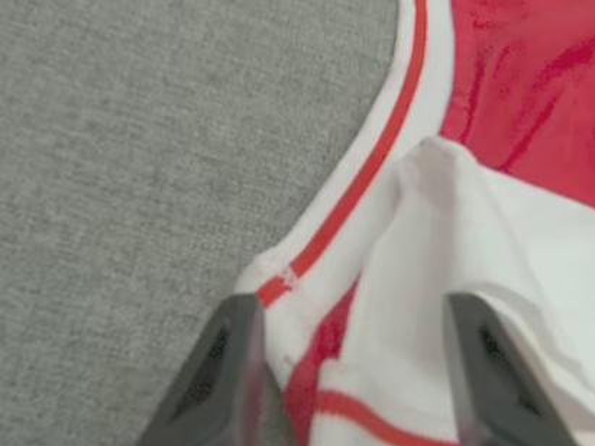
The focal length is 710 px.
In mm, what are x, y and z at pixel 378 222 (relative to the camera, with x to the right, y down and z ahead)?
(17, 0, 145)

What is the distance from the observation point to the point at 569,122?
176 millimetres

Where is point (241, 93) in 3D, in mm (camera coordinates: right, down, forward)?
(-12, -29, 162)

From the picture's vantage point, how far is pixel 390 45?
183 mm

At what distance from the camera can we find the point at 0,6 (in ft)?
0.522

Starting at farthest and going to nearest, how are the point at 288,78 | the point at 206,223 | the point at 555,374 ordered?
the point at 288,78 → the point at 206,223 → the point at 555,374

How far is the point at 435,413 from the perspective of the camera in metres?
0.120

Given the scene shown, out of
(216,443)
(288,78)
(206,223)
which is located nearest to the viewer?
(216,443)

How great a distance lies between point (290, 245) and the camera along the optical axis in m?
0.139

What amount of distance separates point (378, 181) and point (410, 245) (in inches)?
0.76

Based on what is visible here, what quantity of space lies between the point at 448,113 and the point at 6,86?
0.095 metres

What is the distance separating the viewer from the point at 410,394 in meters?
0.122

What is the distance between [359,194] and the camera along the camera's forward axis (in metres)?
0.148

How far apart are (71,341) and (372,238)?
59 mm

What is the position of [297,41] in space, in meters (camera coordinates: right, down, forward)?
(0.001, -0.044, 0.175)

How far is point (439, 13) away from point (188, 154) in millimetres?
83

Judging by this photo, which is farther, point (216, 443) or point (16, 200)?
point (16, 200)

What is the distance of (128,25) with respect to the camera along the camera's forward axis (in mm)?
165

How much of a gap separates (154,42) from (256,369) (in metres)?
0.092

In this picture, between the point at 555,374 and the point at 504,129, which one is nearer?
the point at 555,374

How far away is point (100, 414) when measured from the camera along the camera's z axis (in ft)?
0.390

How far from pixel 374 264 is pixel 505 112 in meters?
0.061
